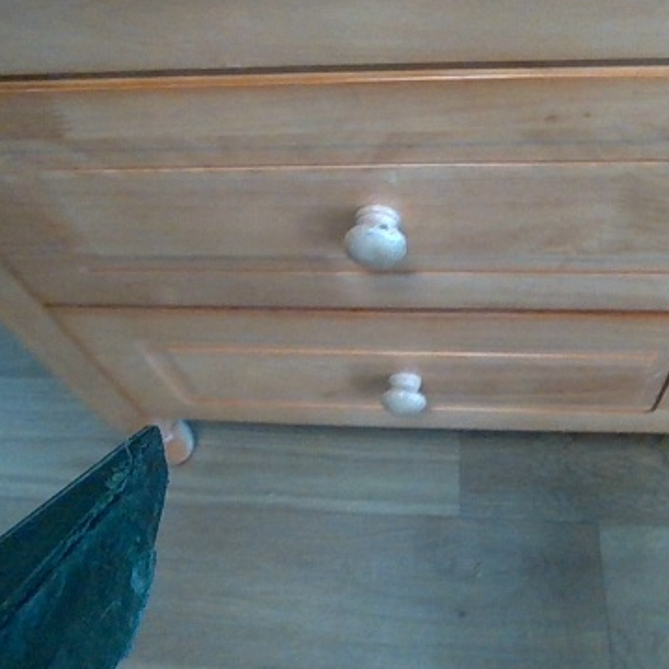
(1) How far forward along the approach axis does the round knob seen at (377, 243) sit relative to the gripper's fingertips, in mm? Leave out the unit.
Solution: 179
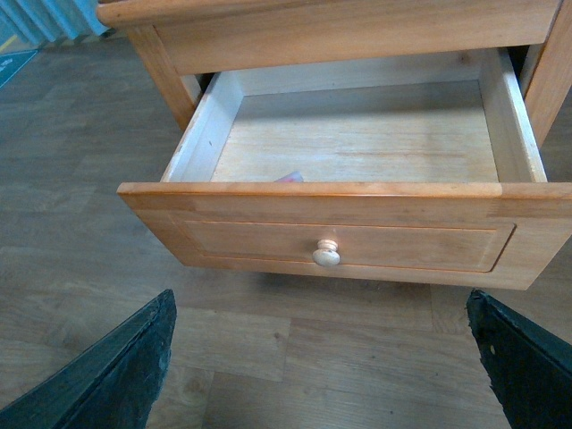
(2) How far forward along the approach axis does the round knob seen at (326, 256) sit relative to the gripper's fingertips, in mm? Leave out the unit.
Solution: 182
